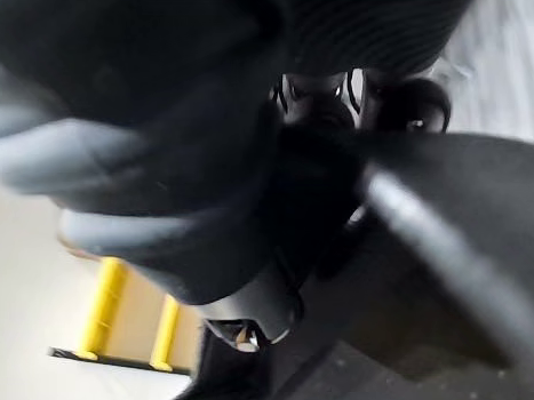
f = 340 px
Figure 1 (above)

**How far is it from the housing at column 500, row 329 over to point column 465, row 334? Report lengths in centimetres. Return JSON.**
{"result_cm": 4.9}

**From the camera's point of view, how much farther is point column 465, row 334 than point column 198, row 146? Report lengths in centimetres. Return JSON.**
{"result_cm": 2.5}

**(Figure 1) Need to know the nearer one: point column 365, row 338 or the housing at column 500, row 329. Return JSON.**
{"result": "housing at column 500, row 329"}

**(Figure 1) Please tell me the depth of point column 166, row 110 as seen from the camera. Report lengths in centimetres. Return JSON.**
{"result_cm": 6.0}

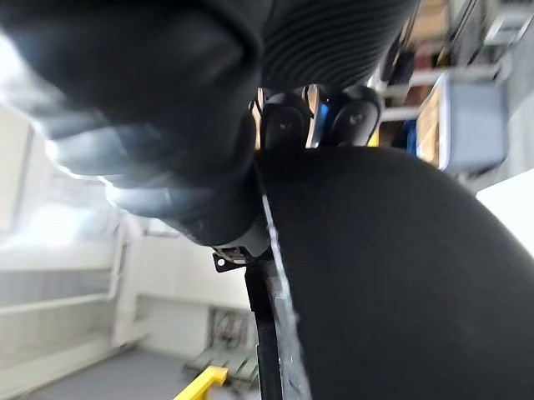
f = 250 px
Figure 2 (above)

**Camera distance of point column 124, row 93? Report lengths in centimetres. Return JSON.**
{"result_cm": 4.7}

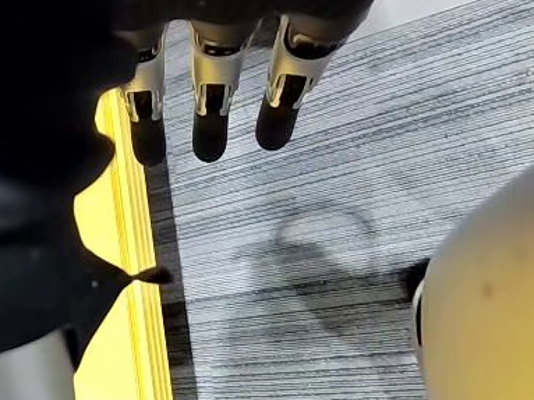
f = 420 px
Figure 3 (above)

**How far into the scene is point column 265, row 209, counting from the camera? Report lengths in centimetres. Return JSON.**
{"result_cm": 62.3}

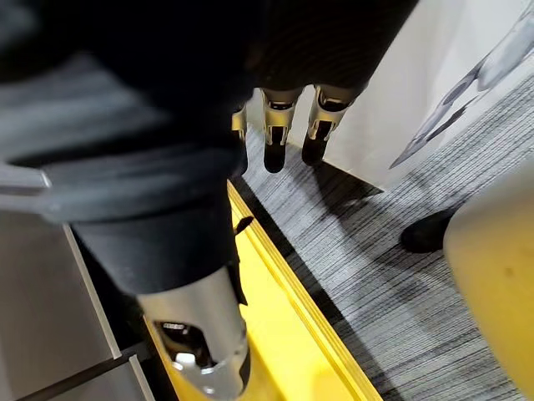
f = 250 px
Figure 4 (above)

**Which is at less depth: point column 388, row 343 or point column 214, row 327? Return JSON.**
{"result": "point column 214, row 327"}

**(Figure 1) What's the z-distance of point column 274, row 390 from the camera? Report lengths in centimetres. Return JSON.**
{"result_cm": 14.4}

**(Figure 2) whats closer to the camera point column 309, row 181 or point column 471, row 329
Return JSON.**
{"result": "point column 471, row 329"}

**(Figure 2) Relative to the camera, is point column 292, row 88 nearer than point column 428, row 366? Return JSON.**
{"result": false}

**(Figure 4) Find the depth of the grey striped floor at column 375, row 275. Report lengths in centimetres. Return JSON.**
{"result_cm": 55.6}

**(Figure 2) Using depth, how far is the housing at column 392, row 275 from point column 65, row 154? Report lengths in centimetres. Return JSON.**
{"result_cm": 7.6}

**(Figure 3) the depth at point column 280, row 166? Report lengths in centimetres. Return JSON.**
{"result_cm": 62.7}

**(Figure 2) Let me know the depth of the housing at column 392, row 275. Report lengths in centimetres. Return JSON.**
{"result_cm": 4.9}

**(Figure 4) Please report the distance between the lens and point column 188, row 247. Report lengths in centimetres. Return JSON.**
{"result_cm": 6.8}

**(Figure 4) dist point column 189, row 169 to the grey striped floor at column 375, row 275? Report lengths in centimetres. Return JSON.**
{"result_cm": 58.7}

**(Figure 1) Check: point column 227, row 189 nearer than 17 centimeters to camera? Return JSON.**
{"result": true}

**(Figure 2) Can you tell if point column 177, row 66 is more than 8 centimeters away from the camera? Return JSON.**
{"result": false}

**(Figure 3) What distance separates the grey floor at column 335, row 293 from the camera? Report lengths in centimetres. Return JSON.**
{"result_cm": 58.2}

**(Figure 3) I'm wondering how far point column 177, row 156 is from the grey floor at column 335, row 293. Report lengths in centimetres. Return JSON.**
{"result_cm": 32.0}

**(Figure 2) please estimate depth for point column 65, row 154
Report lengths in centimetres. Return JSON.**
{"result_cm": 5.7}

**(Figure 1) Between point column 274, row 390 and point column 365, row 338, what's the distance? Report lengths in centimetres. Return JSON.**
{"result_cm": 5.8}

